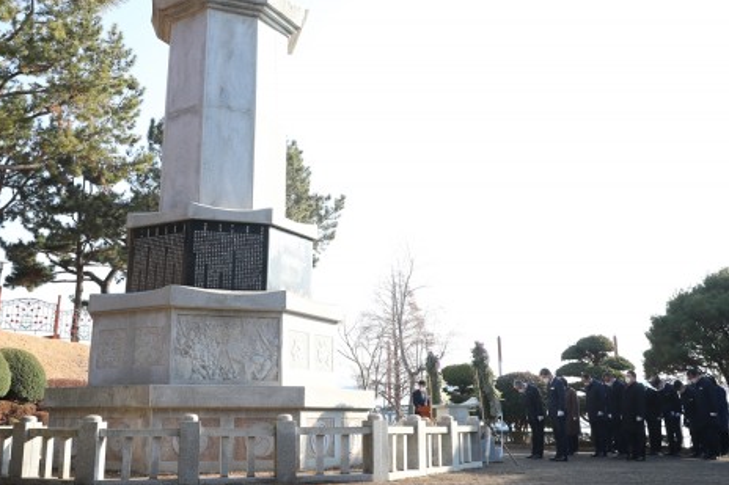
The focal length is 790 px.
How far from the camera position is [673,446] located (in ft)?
57.5

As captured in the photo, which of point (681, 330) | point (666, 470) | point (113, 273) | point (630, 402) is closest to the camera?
point (666, 470)

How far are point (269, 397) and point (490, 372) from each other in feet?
25.5

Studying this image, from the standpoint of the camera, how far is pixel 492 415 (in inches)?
695

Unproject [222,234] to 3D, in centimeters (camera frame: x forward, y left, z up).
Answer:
(1200, 218, 12)

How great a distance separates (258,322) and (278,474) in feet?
9.07

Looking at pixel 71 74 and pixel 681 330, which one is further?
pixel 71 74

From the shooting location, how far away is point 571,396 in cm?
1699

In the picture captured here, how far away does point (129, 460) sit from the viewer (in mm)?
9178

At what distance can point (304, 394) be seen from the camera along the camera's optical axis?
10904 mm

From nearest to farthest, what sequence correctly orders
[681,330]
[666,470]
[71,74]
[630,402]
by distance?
[666,470] → [630,402] → [681,330] → [71,74]

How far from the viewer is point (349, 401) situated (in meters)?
12.0

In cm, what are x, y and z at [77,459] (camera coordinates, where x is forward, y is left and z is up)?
(899, 326, -246)

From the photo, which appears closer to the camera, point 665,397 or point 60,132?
point 665,397

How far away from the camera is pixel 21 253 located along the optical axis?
3221cm

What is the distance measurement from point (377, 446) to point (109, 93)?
75.5ft

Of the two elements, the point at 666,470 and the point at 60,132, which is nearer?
the point at 666,470

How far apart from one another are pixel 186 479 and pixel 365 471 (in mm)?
2265

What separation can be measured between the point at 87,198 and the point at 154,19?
19.6 metres

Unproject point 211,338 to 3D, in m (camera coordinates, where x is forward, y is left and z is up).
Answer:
(11.39, 2.21, -1.38)

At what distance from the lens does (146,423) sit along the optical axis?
1061 cm

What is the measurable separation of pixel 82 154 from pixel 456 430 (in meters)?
21.4

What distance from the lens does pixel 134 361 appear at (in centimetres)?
1153
